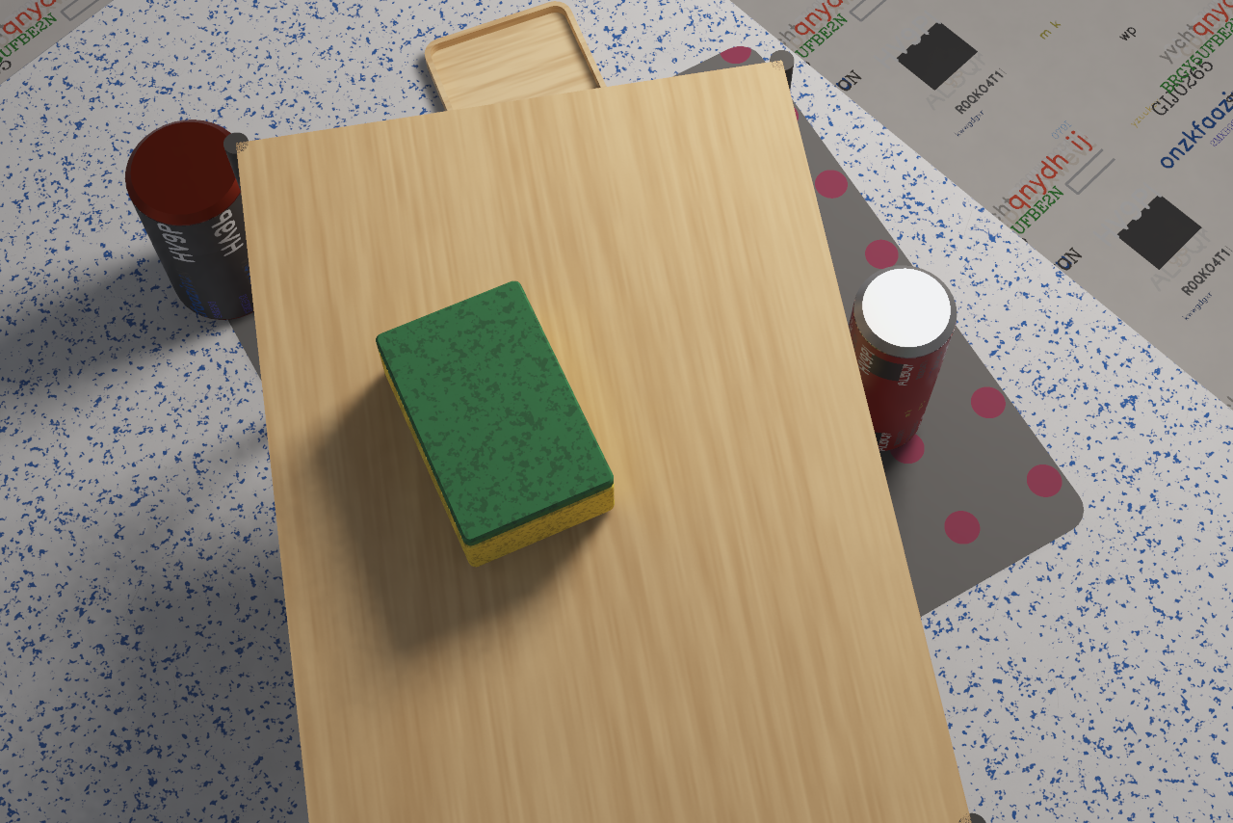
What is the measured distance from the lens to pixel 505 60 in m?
1.18

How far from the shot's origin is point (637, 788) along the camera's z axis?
720mm

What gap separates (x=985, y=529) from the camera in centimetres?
105.6

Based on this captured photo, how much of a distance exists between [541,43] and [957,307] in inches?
12.23

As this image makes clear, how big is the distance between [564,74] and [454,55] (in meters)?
0.07

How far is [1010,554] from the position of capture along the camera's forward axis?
3.446 ft

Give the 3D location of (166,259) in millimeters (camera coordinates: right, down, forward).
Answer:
(-253, -85, 1054)

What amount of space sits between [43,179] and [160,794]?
393 millimetres

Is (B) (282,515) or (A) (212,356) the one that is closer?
(B) (282,515)

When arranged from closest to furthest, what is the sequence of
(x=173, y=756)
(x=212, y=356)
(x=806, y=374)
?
(x=806, y=374) < (x=173, y=756) < (x=212, y=356)

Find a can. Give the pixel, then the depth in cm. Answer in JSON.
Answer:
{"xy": [194, 216], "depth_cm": 100.3}

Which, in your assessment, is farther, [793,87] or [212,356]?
[793,87]

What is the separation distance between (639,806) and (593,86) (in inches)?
22.71

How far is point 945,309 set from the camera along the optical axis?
96.2 centimetres

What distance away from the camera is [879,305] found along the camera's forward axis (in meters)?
0.96

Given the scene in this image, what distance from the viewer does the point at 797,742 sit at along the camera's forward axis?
72.7 cm

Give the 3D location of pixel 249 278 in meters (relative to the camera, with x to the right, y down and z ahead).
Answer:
(-0.211, -0.076, 1.078)

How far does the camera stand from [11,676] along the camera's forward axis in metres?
1.03
